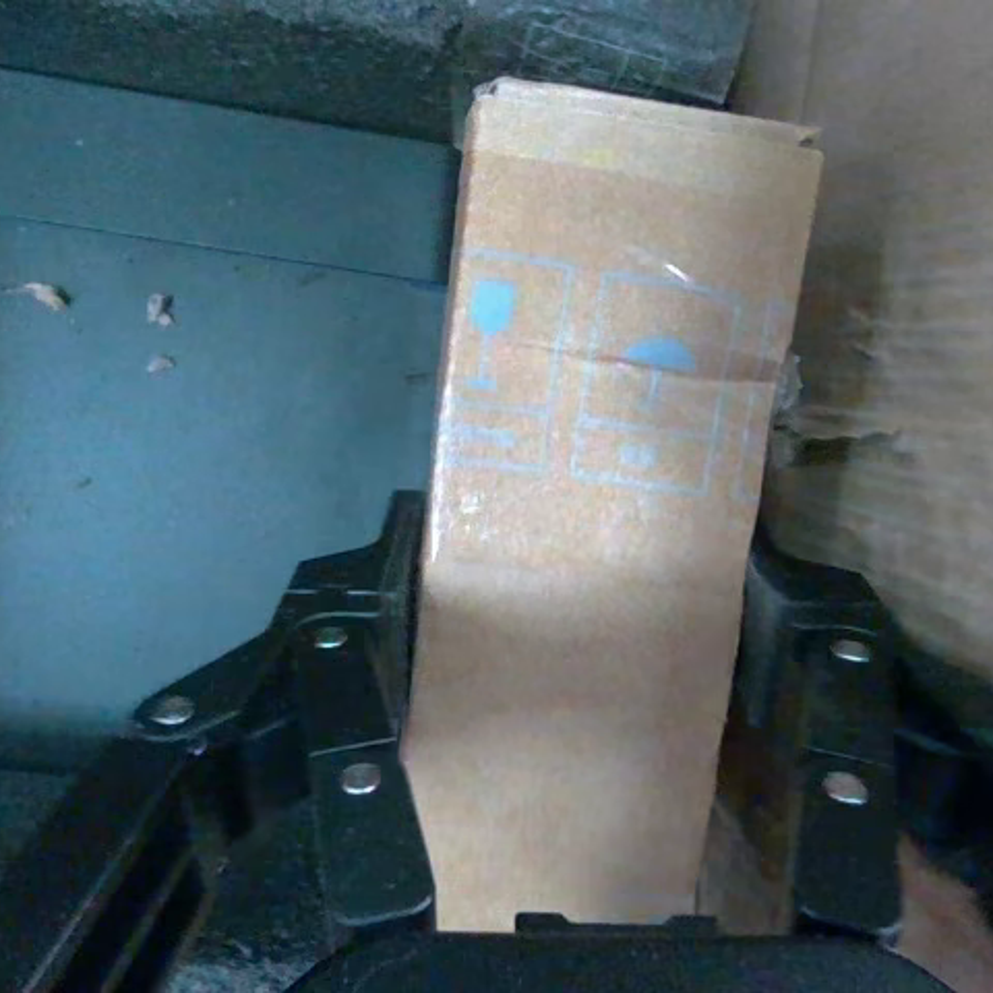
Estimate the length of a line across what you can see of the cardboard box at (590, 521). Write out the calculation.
True span ~ 4.8 cm
Edge pixels: (430, 496), (746, 546)
Apparent span = sqrt((746 - 430)**2 + (546 - 496)**2) = 320 px
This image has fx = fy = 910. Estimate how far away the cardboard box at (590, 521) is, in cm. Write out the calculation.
Distance from the camera = focal length * true span / apparent span = 910 * 4.8 / 320 = 13.7 cm
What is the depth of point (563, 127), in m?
0.124
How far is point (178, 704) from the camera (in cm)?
10.5
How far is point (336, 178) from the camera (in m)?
0.276
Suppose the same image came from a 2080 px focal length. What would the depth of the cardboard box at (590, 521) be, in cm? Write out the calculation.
Distance from the camera = focal length * true span / apparent span = 2080 * 4.8 / 320 = 31.2 cm
